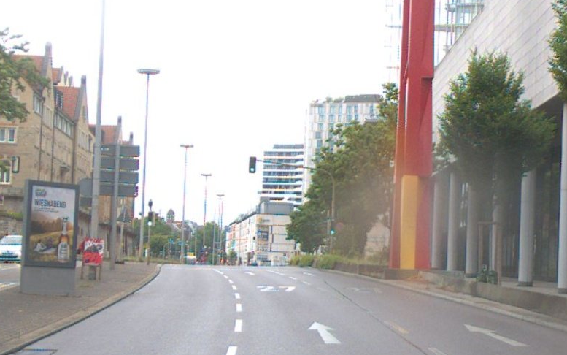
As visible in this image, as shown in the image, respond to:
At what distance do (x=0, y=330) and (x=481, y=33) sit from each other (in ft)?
163

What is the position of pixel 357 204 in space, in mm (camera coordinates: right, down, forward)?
(4945, 1757, 78359)

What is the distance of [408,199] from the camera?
5012 centimetres

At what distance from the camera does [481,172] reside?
36.9m

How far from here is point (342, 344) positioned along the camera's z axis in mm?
18129

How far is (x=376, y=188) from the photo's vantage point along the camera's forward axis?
220ft

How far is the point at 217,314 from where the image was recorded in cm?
2560

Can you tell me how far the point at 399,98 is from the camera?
5425 cm

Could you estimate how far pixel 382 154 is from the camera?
2560 inches

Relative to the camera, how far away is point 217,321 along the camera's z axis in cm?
2308

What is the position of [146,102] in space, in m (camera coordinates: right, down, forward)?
(-8.76, -4.54, 76.51)

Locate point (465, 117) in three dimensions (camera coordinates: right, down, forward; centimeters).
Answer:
(574, -180, 3695)

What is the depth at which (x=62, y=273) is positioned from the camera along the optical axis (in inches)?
1130
